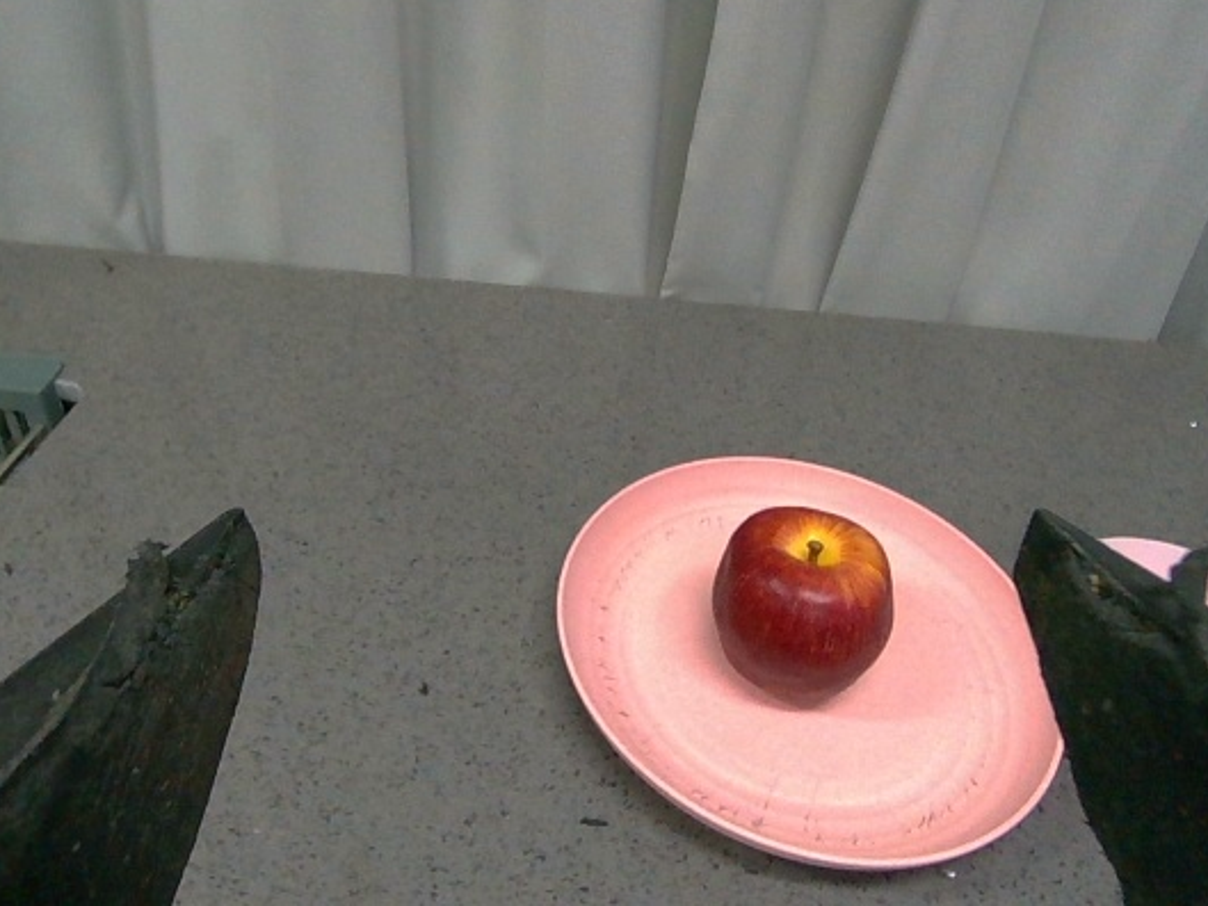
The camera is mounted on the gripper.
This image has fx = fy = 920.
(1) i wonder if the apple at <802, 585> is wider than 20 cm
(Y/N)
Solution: N
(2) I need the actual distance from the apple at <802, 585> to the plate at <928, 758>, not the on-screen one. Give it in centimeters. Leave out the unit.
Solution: 9.9
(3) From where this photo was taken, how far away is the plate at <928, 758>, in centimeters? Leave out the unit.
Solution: 38.6
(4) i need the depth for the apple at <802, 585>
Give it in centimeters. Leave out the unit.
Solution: 37.1
